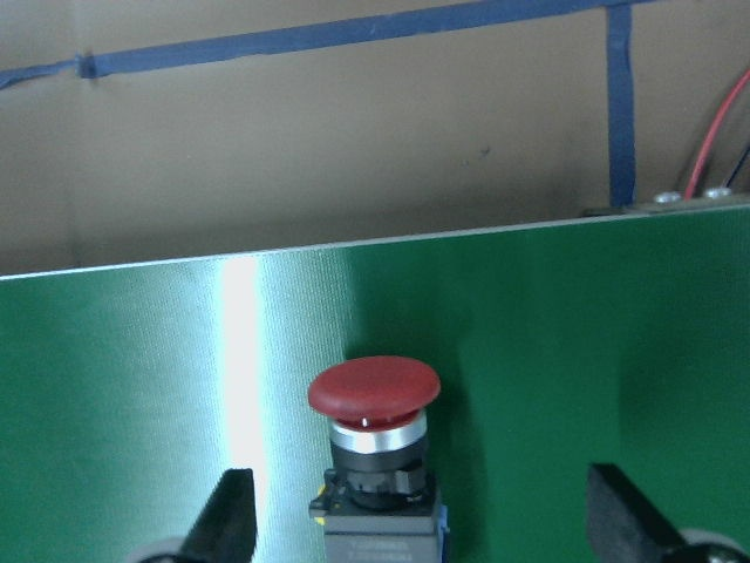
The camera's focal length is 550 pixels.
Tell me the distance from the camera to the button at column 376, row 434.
0.158 metres from the camera.
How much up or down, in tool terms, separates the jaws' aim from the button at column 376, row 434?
Offset is 0.013 metres up.
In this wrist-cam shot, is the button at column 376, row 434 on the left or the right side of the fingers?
Looks like left.
